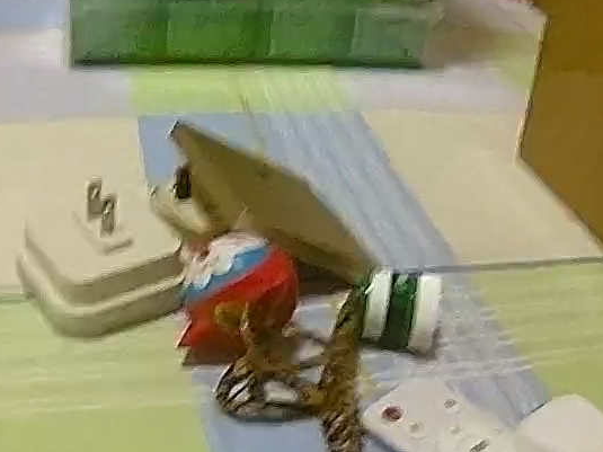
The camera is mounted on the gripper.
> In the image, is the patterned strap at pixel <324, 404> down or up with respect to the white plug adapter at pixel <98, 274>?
down
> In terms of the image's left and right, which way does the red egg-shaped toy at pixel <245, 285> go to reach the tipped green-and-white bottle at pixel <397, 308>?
right
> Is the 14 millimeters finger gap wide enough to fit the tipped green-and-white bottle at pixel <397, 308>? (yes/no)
no
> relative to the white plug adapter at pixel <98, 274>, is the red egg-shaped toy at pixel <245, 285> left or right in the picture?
right
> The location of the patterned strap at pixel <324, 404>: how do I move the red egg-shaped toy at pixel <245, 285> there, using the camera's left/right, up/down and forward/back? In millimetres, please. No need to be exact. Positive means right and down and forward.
(+30, +44, +0)
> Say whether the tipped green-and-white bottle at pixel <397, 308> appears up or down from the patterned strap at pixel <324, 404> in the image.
up
